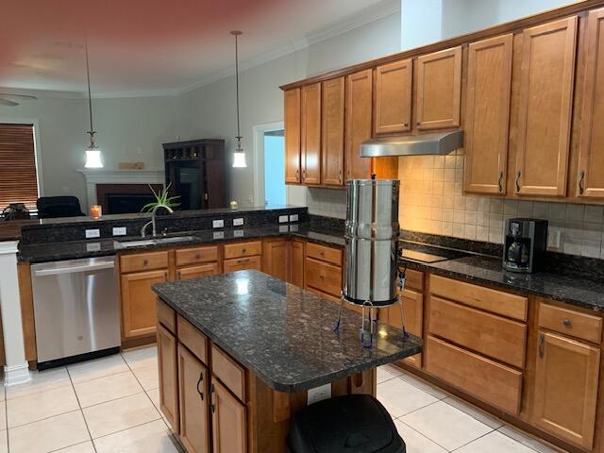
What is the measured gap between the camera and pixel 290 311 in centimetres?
210

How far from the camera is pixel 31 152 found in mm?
8336

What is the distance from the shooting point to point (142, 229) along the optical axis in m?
4.23

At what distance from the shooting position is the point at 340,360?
1.57m

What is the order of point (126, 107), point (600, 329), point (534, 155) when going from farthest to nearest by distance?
point (126, 107) > point (534, 155) > point (600, 329)

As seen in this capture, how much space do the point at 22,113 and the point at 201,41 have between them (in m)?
4.93

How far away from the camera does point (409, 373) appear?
11.3 feet

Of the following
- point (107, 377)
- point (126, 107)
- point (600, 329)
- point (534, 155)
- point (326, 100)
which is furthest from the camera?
point (126, 107)

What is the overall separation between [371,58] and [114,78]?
4936mm

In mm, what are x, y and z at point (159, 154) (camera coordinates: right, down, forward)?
(-2878, -1453, 8992)

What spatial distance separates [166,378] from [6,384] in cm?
162

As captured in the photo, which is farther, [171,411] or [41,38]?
[41,38]

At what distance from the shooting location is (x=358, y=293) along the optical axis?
1590 mm

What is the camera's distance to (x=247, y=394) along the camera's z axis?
1.65 m

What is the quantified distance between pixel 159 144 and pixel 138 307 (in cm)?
588

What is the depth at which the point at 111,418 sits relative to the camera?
2830mm

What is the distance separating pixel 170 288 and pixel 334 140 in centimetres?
240

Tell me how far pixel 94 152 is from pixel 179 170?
352cm

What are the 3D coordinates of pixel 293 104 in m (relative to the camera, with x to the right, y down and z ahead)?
(-0.10, -1.31, 4.79)

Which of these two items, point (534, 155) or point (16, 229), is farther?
point (16, 229)

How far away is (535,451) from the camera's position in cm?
248

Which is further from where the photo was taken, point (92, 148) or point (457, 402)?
point (92, 148)

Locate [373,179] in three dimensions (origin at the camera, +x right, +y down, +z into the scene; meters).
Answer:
(0.24, -0.16, 1.52)
